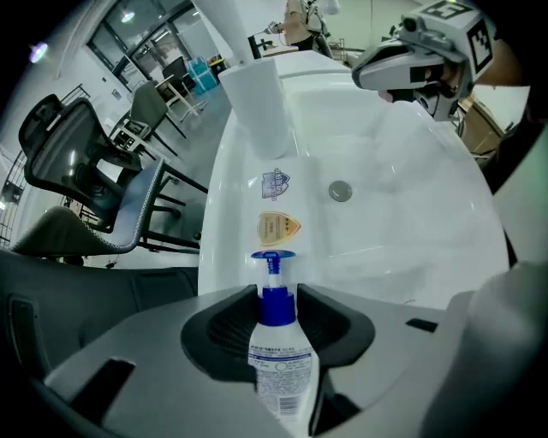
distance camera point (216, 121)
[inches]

50.5 inches.

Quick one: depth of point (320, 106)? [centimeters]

20.1 centimeters.

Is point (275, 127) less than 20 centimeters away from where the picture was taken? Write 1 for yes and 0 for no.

1

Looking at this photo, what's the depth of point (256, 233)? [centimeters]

13.8 centimeters.

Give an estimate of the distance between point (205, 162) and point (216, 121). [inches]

29.9 inches.

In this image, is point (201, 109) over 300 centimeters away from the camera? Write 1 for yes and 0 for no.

0

